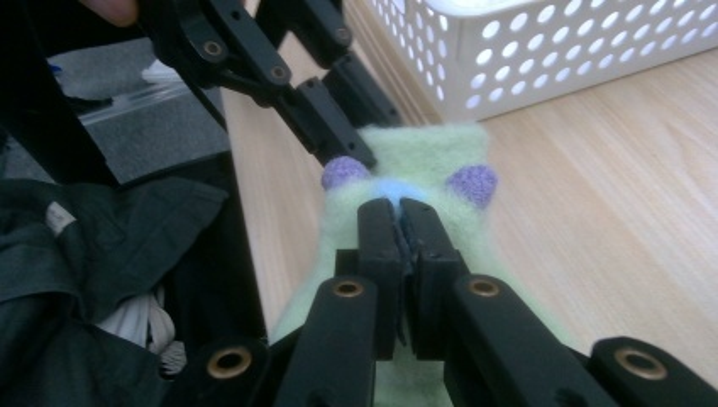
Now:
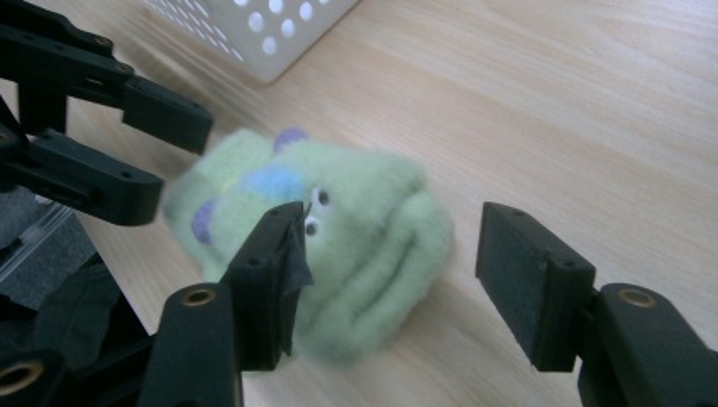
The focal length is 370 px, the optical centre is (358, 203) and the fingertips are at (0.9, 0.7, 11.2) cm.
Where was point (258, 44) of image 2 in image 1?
[465, 97]
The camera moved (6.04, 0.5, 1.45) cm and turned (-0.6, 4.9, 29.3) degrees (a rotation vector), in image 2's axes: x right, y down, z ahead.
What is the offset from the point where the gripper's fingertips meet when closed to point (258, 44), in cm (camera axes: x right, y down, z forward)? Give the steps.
Match in image 1: (465, 97)
Lens distortion: small
Corrected for the turn = (465, 97) rotated by (0.6, -4.9, -29.3) degrees = (368, 64)
Parallax in x = 368 - 258 = 110 px
Pixels from centre = 368 - 358 = 10 px
Depth = (focal length * move right - pixels from centre * move ahead) / parallax = (370 * 6.04 - 10 * 1.45) / 110 = (2234.8 - 14.5) / 110 = 2220.3 / 110 = 20.2 cm
Right of the camera = (x - centre x) * depth / focal length = (258 - 358) * 20.2 / 370 = -5.5 cm
Down from the camera = (y - centre y) * depth / focal length = (44 - 203) * 20.2 / 370 = -8.7 cm
From the fingertips = (right, down, depth) - fingertips = (-5.5, -8.7, 20.2) - (0.9, 0.7, 11.2) = (-6.4, -9.4, 9.0) cm
Would closing now pinch that exact spot? no
